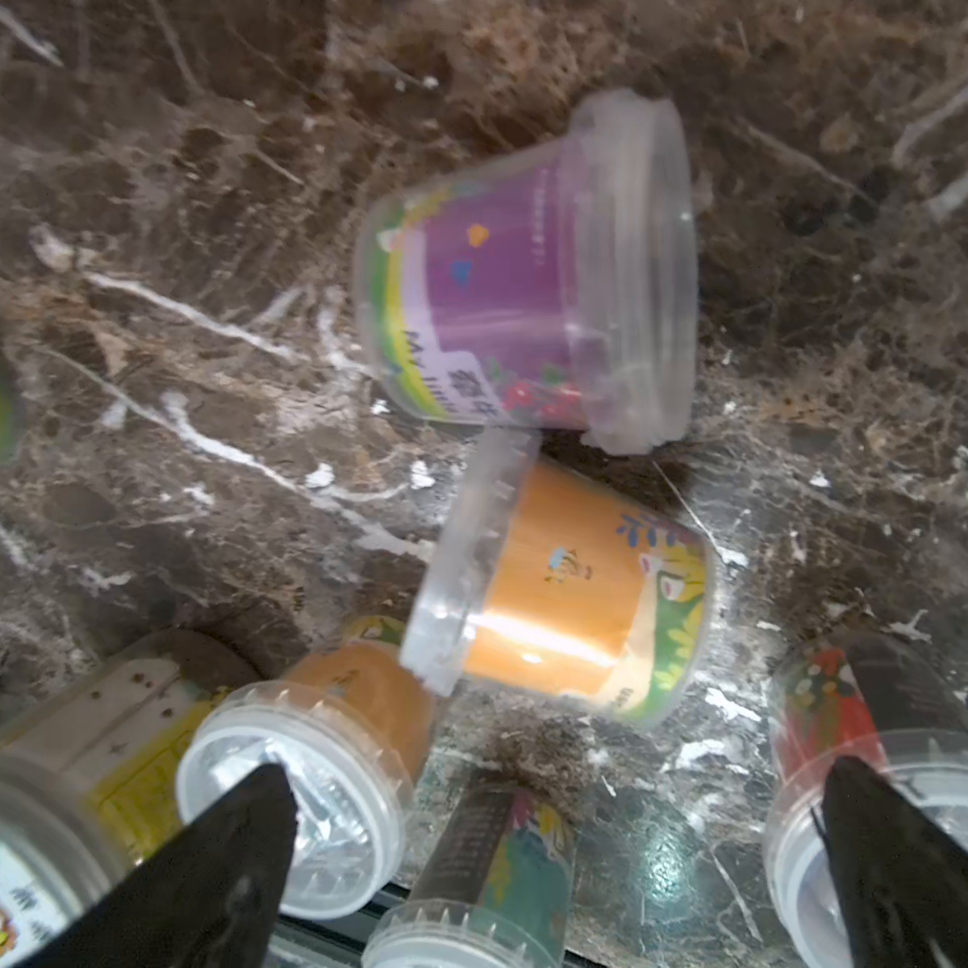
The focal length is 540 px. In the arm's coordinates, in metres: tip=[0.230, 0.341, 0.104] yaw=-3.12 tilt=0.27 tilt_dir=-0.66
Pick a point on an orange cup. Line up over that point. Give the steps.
Orange cup: pixel (565, 602)
Going straight down, the gripper lands at: (591, 670)
Gap right in the picture ≈ -0.007 m
Gap up in the picture ≈ 0.015 m
Picture right, in the arm's axes = (cos(yaw), sin(yaw)) = (cos(-3.12), sin(-3.12)) = (-1.000, -0.022)
Picture up, in the arm's axes = (-sin(yaw), cos(yaw)) = (0.022, -1.000)
Move = gap right × picture right + gap up × picture up = -0.007 × (-1.000, -0.022) + 0.015 × (0.022, -1.000) = (0.007, -0.015) m
New position = tip + move = (0.230, 0.341) + (0.007, -0.015) = (0.237, 0.326) m
Length of the move = √(0.007² + (-0.015)²) = 0.017 m
Lined up already (within 0.02 m)? 0.017 < 0.02, so yes
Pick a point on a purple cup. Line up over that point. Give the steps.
Purple cup: pixel (522, 277)
Going straight down, the gripper lands at: (591, 670)
Gap right in the picture ≈ -0.015 m
Gap up in the picture ≈ 0.080 m
Picture right, in the arm's axes = (cos(yaw), sin(yaw)) = (cos(-3.12), sin(-3.12)) = (-1.000, -0.022)
Picture up, in the arm's axes = (-sin(yaw), cos(yaw)) = (0.022, -1.000)
Move = gap right × picture right + gap up × picture up = -0.015 × (-1.000, -0.022) + 0.080 × (0.022, -1.000) = (0.017, -0.080) m
New position = tip + move = (0.230, 0.341) + (0.017, -0.080) = (0.247, 0.261) m
Length of the move = √(0.017² + (-0.080)²) = 0.082 m
Lined up already (within 0.02 m)? 0.082 ≥ 0.02, so no
